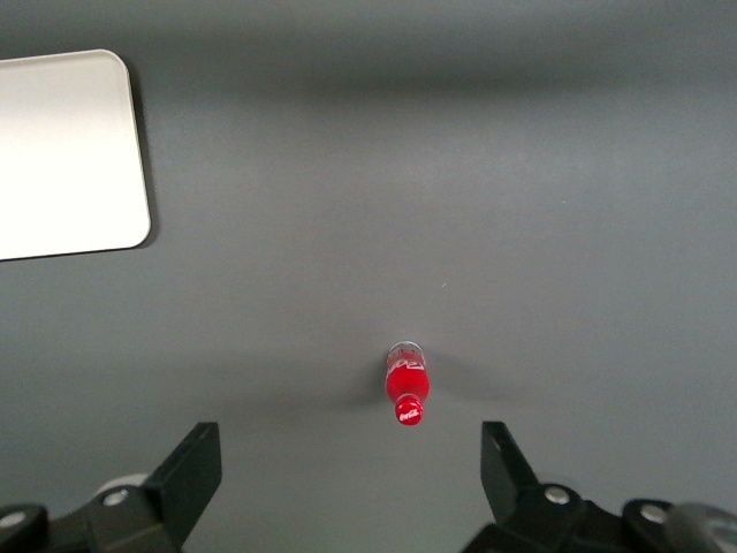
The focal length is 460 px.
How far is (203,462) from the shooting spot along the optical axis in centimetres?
13.0

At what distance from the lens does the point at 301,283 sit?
62.2 centimetres

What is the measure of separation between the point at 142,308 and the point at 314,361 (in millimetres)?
246

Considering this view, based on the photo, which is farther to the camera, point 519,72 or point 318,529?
point 318,529

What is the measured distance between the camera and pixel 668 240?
60.3cm

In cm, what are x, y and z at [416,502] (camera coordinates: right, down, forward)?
(5.9, 33.2, 66.4)

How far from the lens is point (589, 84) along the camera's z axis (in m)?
0.582

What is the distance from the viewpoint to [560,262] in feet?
1.999

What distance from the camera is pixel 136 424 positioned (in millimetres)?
654

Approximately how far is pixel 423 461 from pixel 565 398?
218 millimetres

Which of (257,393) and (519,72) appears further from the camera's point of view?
(257,393)

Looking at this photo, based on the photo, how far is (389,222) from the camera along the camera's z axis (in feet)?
2.000

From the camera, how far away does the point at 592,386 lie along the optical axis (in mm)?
634

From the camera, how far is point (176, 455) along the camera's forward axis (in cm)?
12.0

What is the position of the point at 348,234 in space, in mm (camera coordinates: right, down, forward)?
(-36, -52, 612)

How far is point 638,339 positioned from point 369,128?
1.506 ft

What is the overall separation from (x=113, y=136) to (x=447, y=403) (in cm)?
56.8

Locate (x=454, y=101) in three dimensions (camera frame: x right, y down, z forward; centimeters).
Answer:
(10.1, -22.0, 58.9)

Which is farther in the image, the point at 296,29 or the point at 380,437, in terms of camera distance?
the point at 380,437

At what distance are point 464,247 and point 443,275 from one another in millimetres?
47

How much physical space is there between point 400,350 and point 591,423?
290 mm
